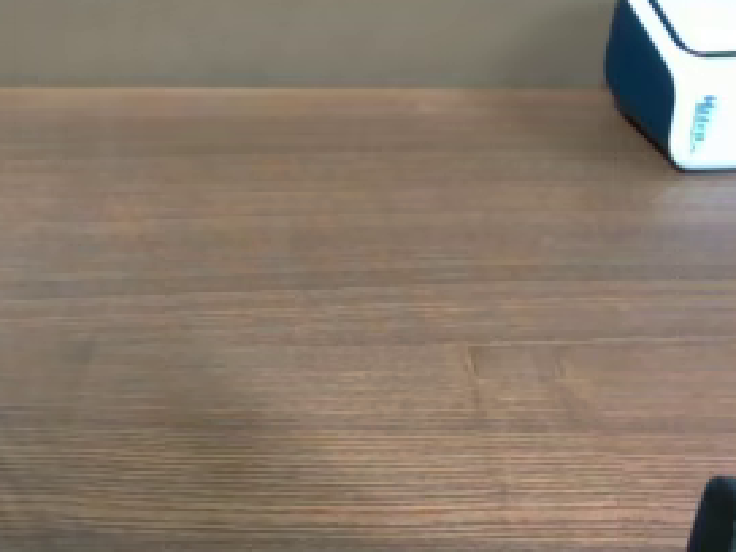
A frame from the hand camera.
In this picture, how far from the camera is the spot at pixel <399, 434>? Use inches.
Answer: 13.9 inches
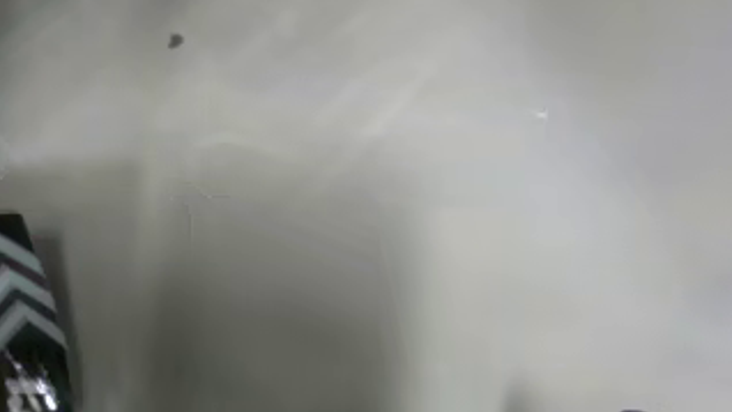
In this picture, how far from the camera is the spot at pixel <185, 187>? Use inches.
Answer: 4.9 inches
